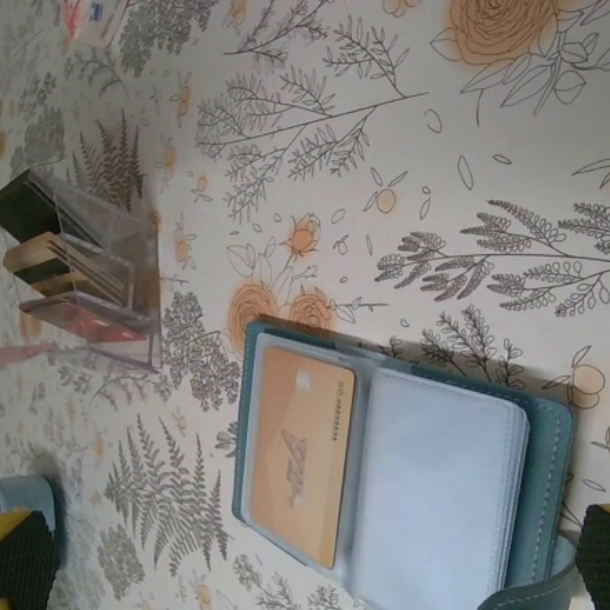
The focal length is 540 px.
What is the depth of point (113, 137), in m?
0.382
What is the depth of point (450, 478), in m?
0.180
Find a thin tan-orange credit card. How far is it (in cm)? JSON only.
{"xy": [305, 394], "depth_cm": 23.2}
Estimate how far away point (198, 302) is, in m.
0.310
